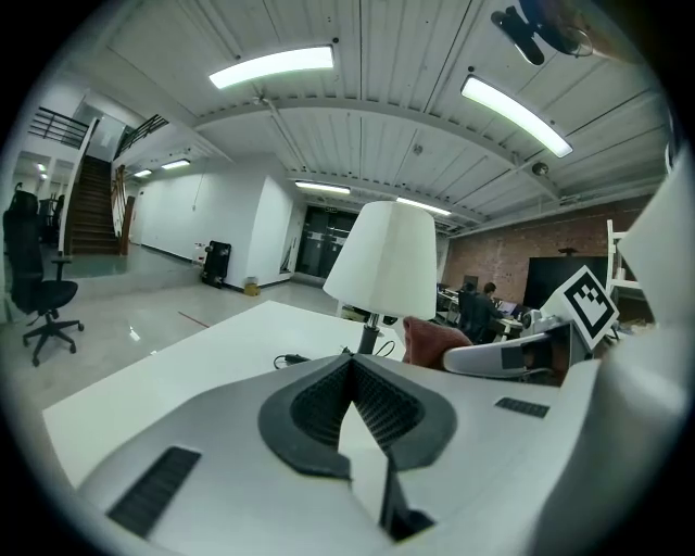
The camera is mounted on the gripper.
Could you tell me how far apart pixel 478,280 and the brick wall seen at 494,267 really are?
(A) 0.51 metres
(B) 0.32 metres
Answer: A
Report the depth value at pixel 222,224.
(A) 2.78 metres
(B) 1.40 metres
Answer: A
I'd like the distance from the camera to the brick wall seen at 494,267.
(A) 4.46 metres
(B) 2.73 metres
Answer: B
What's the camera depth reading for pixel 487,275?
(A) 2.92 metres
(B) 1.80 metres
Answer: A
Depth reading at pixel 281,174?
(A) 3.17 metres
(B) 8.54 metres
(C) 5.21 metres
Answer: A
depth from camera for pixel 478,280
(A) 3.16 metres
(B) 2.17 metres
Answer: A
